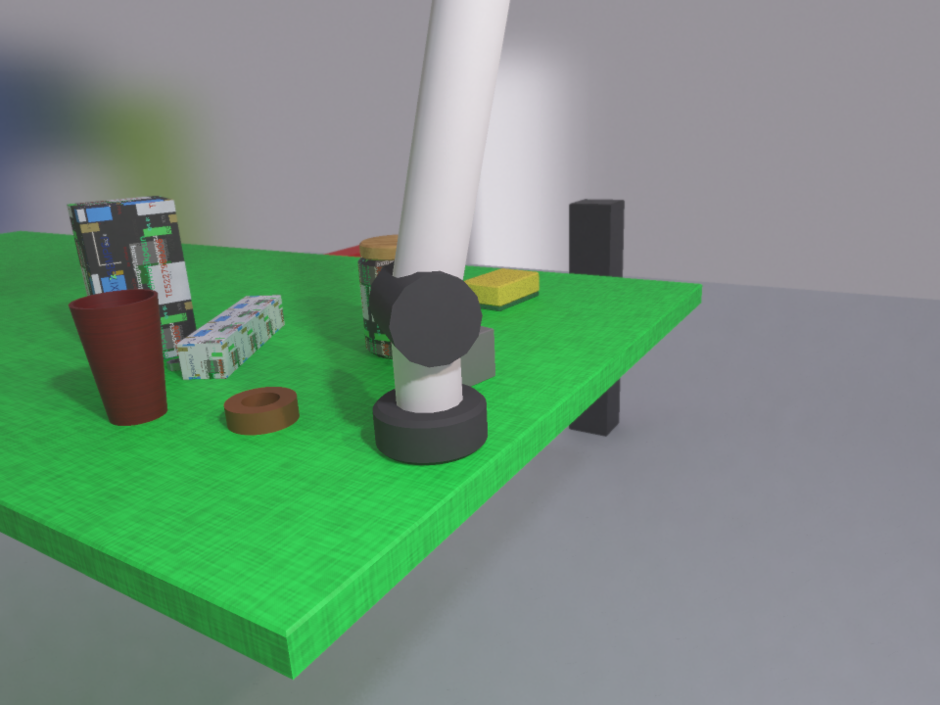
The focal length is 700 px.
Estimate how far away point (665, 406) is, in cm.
285.0
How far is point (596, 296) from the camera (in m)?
0.947
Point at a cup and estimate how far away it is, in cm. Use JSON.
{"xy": [124, 352], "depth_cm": 57.6}
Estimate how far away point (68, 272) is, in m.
1.288
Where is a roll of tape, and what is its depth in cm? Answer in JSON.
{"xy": [261, 416], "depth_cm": 56.6}
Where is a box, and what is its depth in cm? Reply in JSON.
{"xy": [230, 338], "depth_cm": 71.3}
